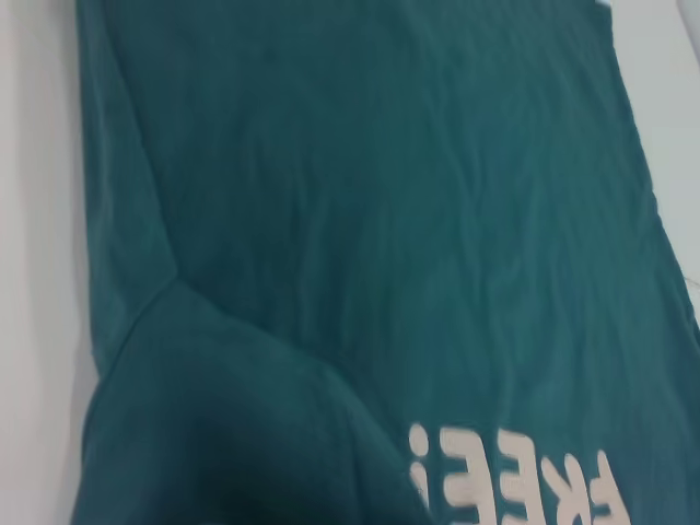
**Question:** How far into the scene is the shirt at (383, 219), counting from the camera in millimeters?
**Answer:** 341

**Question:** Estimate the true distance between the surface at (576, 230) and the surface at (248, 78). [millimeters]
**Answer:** 267

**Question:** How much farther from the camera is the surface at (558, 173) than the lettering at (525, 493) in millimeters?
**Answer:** 154

